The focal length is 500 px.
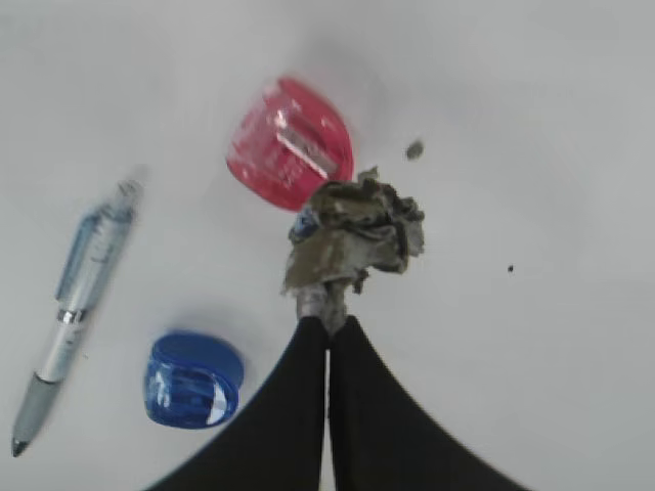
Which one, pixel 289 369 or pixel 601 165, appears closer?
pixel 289 369

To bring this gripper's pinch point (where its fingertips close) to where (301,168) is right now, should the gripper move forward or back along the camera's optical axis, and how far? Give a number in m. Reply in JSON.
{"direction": "forward", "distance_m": 0.046}

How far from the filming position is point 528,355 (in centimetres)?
22.2

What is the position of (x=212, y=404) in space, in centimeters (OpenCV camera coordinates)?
(-4.9, 7.5, 21.2)

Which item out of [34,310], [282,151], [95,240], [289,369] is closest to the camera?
[289,369]

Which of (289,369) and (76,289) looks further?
(76,289)

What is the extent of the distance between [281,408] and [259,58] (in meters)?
0.12

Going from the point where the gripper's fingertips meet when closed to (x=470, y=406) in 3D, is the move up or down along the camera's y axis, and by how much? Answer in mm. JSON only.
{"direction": "down", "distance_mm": 58}

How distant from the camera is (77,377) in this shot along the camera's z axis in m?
0.23

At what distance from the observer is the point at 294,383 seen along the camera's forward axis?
8.6cm

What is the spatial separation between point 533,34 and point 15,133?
0.591 ft

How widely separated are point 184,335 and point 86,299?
0.135 feet

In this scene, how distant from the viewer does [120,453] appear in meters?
0.24

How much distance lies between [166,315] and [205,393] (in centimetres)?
3.6

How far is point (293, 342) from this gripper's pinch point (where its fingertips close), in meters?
0.02

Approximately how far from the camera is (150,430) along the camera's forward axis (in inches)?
9.41

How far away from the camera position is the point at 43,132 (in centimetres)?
17.8

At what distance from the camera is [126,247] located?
198 mm

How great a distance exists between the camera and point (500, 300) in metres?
0.21

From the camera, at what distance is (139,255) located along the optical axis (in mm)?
200

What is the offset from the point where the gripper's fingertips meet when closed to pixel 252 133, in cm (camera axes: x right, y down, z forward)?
(-2.4, -5.6, 4.4)

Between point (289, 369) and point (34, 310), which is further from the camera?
point (34, 310)

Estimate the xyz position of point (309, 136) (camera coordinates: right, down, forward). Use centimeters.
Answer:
(-0.6, -2.9, 16.5)

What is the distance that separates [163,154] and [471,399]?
0.17m

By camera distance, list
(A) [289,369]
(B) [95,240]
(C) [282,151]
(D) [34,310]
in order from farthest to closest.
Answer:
(D) [34,310] → (B) [95,240] → (C) [282,151] → (A) [289,369]

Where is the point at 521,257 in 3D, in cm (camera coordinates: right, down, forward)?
(7.7, 1.3, 20.2)

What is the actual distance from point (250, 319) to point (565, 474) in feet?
0.58
